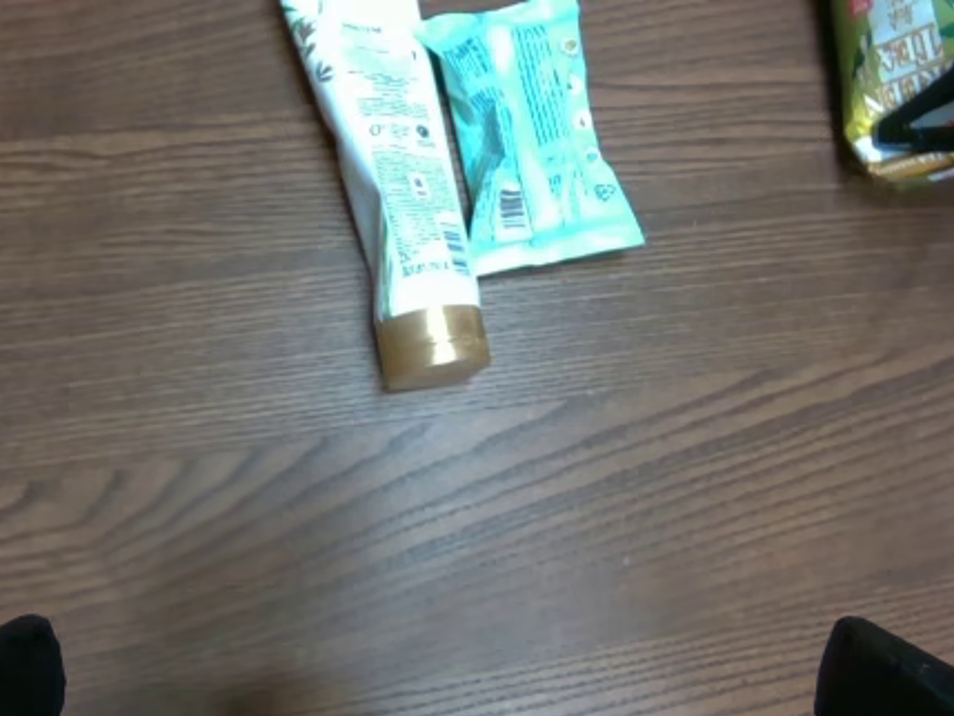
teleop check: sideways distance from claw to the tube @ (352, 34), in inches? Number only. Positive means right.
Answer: -1.4
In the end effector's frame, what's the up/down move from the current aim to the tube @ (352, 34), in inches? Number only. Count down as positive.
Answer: -3.1
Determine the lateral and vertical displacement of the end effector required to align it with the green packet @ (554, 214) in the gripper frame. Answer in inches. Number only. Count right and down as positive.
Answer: [2.4, -0.1]
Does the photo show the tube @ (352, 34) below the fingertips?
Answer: no
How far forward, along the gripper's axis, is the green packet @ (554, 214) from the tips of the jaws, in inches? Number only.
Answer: 10.8
